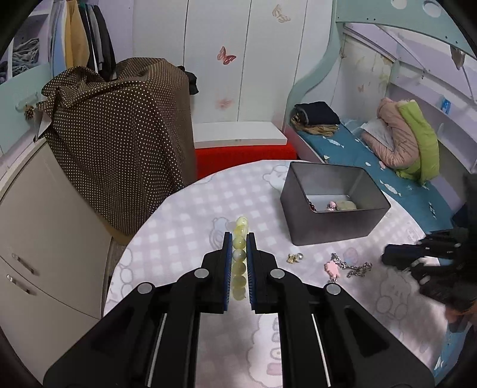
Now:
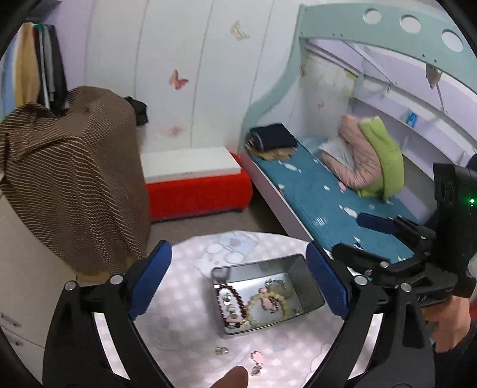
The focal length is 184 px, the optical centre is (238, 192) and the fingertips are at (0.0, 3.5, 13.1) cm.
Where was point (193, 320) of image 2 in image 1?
[264, 224]
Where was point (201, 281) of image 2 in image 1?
[271, 192]
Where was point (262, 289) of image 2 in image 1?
[329, 204]
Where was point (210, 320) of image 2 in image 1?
[281, 226]
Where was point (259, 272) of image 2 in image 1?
[326, 189]
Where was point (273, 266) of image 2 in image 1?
[336, 186]
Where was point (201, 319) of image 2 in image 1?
[272, 224]
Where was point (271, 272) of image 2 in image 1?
[335, 191]
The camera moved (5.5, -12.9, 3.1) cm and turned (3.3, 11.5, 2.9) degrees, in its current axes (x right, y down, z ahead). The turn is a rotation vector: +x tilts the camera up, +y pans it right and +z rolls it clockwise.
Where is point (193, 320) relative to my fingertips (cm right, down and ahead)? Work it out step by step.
Match in image 1: (264, 224)
Lens distortion: too large to triangulate
Estimated depth ≈ 21.4 cm
Right of the camera ≈ -6.7 cm
Down from the camera ≈ 18.8 cm
From the fingertips = (right, down, depth) − fingertips = (-6.7, 18.8, 21.4) − (0.0, 3.5, 13.1) = (-6.7, 15.3, 8.3) cm
Between the fingers? no
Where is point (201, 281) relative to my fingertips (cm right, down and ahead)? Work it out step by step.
Match in image 1: (271, 192)
Lens distortion: too large to triangulate
Estimated depth ≈ 26.8 cm
Right of the camera ≈ -6.0 cm
Down from the camera ≈ 14.5 cm
From the fingertips = (right, down, depth) − fingertips = (-6.0, 14.5, 26.8) − (0.0, 3.5, 13.1) = (-6.0, 11.0, 13.7) cm
Between the fingers? no
